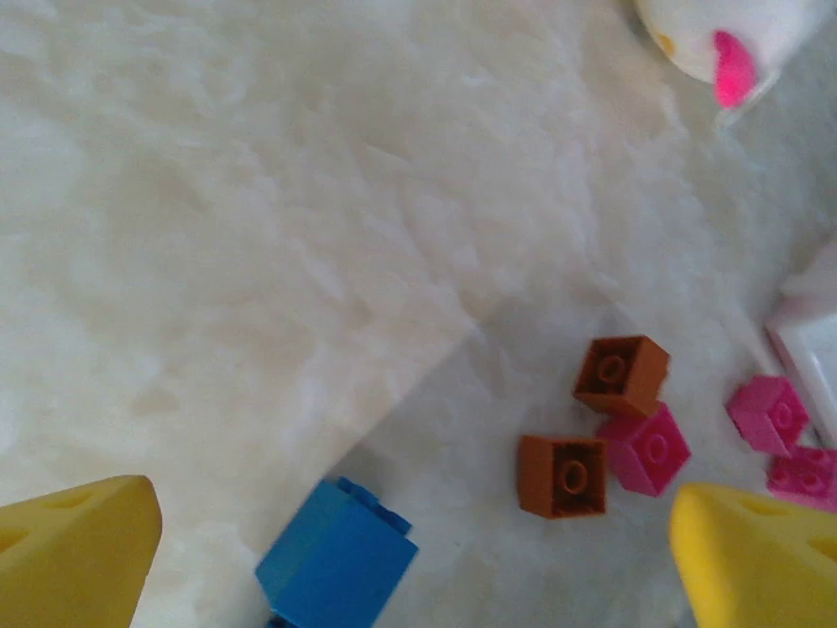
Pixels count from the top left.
**Question:** Told to pick the object farther right in the photo, which should the robot choose: the blue lego seen at (332, 569) or the pink brick seen at (803, 478)?
**Answer:** the pink brick

**Question:** After rotating the image 180 degrees, would the blue lego seen at (332, 569) be shown lower than the pink lego seen at (646, 448)?
**Answer:** no

**Question:** In the camera image, which way does the gripper travel when it goes straight from the pink lego seen at (646, 448) over to the blue lego seen at (332, 569): right or left?
**Answer:** left

**Question:** If you numbered the pink lego seen at (646, 448) and the pink brick seen at (803, 478) from left to right, which would get number 1: the pink lego seen at (646, 448) or the pink brick seen at (803, 478)?
**Answer:** the pink lego

